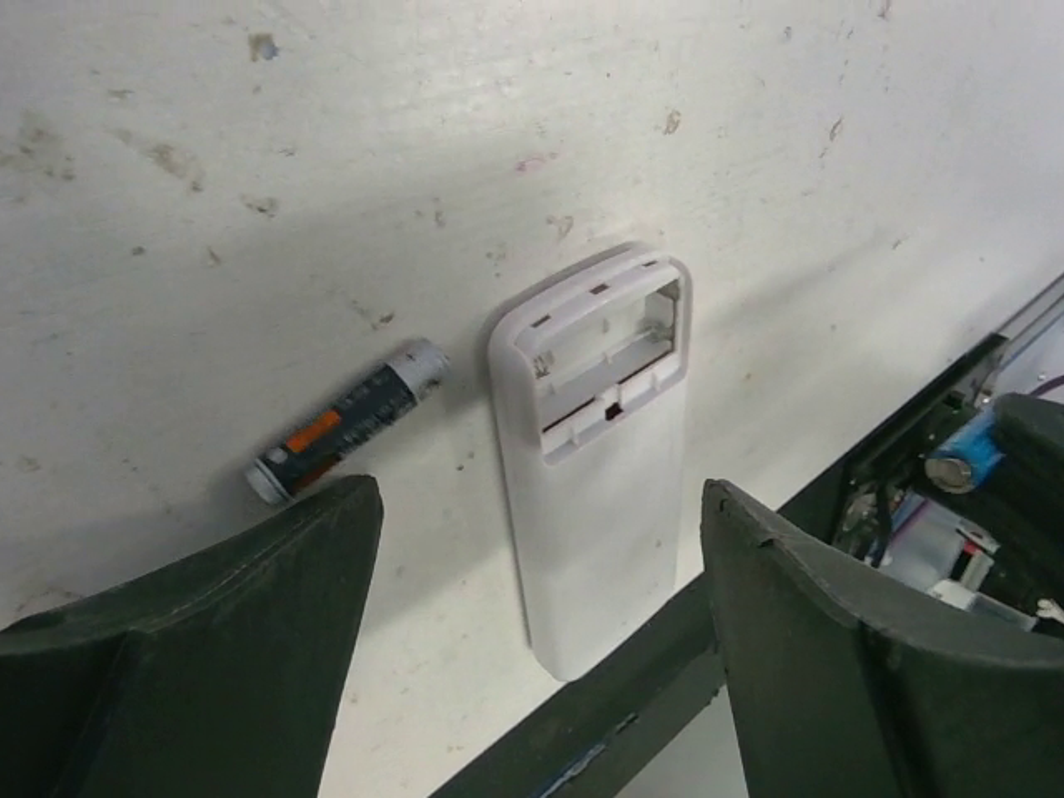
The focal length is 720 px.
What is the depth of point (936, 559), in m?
0.710
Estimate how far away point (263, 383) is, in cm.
12.4
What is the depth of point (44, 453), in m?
0.105
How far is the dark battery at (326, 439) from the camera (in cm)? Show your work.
Actual span ~ 4.3 cm
Opposite edges: (256, 492), (441, 353)
Span in pixels = sqrt((441 - 256)**2 + (492 - 353)**2) = 231 px
Distance = focal length * actual span / span in pixels = 720 * 4.3 / 231 = 13.4 cm
